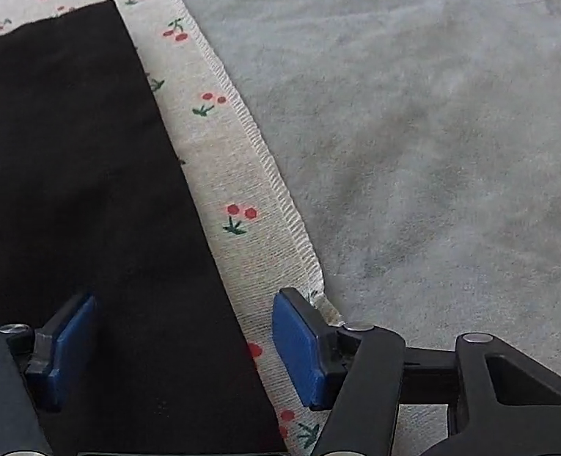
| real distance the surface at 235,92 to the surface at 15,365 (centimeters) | 15.5 |
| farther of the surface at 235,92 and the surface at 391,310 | surface at 235,92 |
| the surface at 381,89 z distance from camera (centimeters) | 21.5 |
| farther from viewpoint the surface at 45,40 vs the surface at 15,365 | surface at 45,40 |
